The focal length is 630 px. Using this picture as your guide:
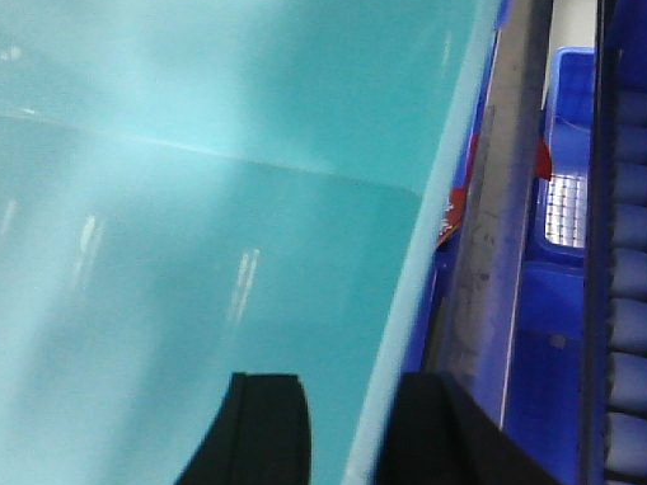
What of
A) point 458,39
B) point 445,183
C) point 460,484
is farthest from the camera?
point 458,39

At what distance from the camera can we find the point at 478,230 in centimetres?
35.0

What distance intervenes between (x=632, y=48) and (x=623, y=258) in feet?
0.515

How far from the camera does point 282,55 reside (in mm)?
239

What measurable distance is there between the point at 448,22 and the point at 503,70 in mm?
257

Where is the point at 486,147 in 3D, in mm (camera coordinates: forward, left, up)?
(388, -101, 59)

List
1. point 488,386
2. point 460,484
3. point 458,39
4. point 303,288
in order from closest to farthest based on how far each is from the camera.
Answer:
1. point 460,484
2. point 458,39
3. point 303,288
4. point 488,386

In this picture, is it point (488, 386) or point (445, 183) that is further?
point (488, 386)

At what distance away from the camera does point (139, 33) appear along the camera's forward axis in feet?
0.815

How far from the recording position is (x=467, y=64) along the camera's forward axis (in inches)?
5.80

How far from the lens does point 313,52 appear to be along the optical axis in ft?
0.759

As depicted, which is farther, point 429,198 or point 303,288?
point 303,288

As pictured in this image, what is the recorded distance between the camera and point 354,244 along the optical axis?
9.91 inches

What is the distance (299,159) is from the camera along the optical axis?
9.51 inches

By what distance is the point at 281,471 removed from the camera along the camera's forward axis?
87 millimetres

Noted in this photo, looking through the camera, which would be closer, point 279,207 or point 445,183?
point 445,183

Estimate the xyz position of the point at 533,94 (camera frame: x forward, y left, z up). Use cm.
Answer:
(40.8, -13.6, 9.6)

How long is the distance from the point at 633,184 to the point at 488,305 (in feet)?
0.553

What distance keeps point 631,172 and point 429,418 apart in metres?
0.384

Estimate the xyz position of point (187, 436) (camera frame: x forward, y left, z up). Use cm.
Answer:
(20.9, 4.5, -6.4)

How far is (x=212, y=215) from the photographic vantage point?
9.06 inches

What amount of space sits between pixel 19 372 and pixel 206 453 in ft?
0.484

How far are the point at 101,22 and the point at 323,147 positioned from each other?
0.100 metres
